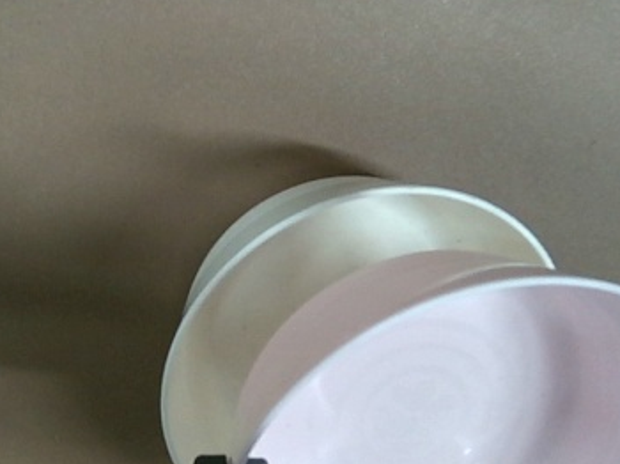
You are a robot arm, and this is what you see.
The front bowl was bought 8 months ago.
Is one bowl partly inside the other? Yes, one bowl sits partly inside the other.
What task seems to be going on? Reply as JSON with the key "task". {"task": "stacking bowls"}
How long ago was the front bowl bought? The front bowl was bought 8 months ago.
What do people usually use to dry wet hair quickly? A hair dryer
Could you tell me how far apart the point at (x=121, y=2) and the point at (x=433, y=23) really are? 3 inches
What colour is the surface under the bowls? The surface is brown.
